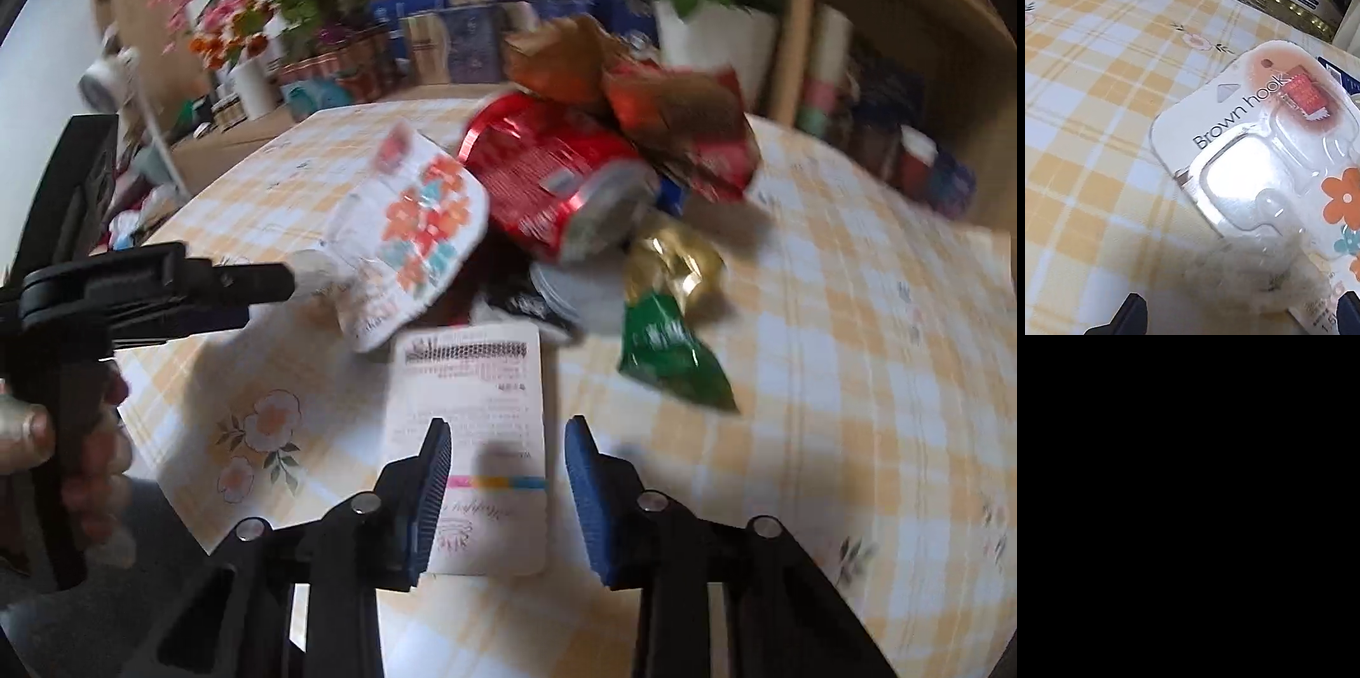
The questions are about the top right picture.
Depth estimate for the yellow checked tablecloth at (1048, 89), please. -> About 18.7 cm.
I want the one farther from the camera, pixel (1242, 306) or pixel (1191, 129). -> Pixel (1191, 129).
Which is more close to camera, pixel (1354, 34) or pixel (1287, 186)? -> Pixel (1287, 186).
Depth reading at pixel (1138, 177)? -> About 17.0 cm.
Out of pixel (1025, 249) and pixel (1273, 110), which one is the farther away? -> Pixel (1273, 110).
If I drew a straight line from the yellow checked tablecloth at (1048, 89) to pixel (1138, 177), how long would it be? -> About 8.9 cm.
